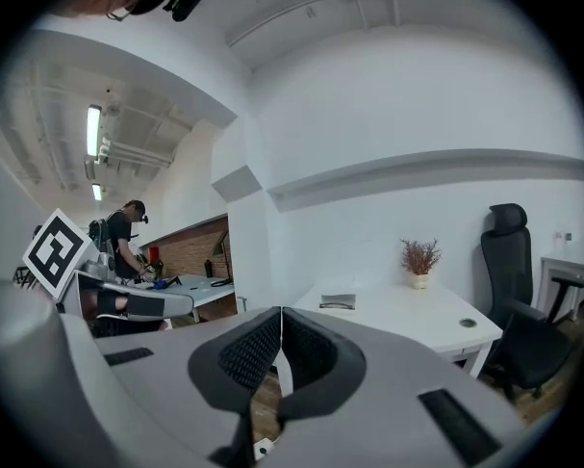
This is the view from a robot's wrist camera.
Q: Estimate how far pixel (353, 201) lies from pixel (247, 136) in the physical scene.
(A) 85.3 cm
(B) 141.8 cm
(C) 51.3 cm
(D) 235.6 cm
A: (A) 85.3 cm
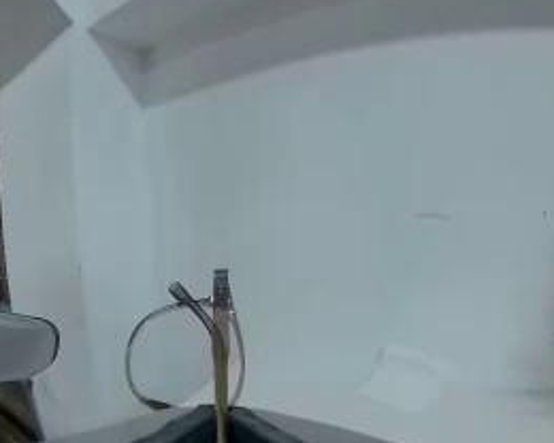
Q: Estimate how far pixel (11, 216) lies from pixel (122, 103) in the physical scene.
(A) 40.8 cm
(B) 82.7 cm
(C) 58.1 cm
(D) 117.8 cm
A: (A) 40.8 cm
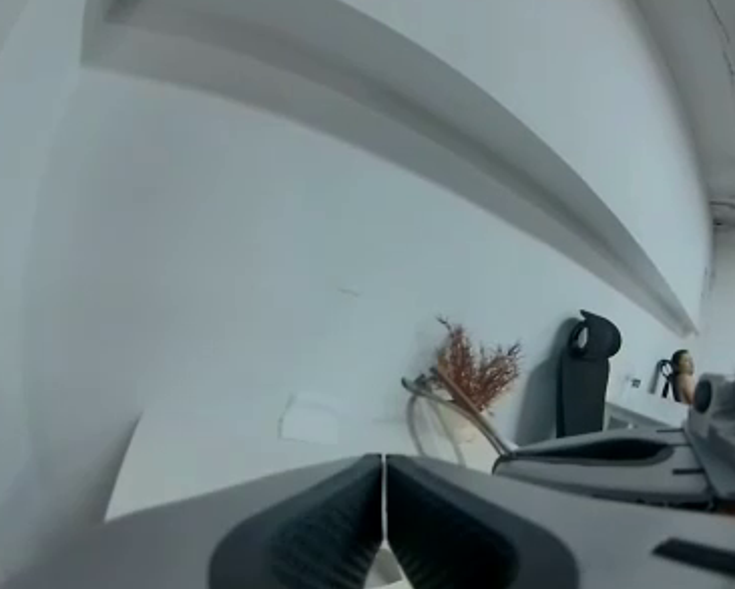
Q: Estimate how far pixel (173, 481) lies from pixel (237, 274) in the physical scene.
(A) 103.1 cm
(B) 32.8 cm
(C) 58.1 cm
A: (B) 32.8 cm
